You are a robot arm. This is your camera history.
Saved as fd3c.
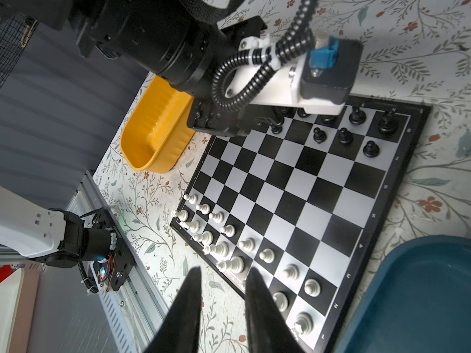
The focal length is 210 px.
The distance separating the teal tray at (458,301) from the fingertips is 232 millimeters.
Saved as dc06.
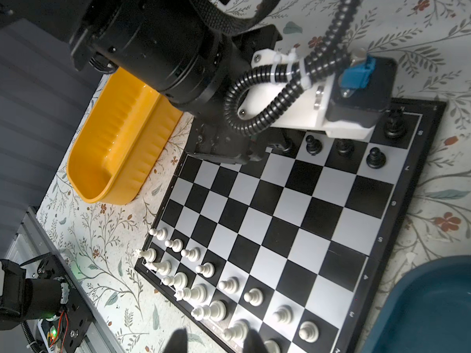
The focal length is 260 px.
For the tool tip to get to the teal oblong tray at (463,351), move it 182 millimeters to the right, 95 millimeters down and 59 millimeters forward.
